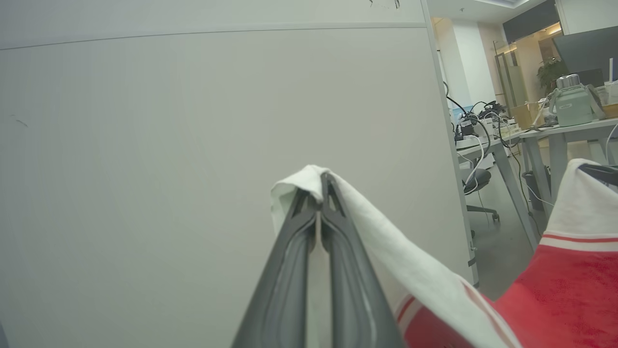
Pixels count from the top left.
Q: Guess how far the spot at (428,207) is from the lens. Measure in mm.
A: The camera is 721mm from the spot at (428,207).
Q: How far does the camera sit from the plain pale partition at (193,144)? Measure in mm.
A: 519mm, roughly.
Q: Is the spot at (73,216) nearer to the camera than the spot at (352,81), or the other way round?
A: Closer: the spot at (73,216)
Q: depth check: the spot at (427,32) vs the spot at (125,149), which is farther
A: The spot at (427,32).
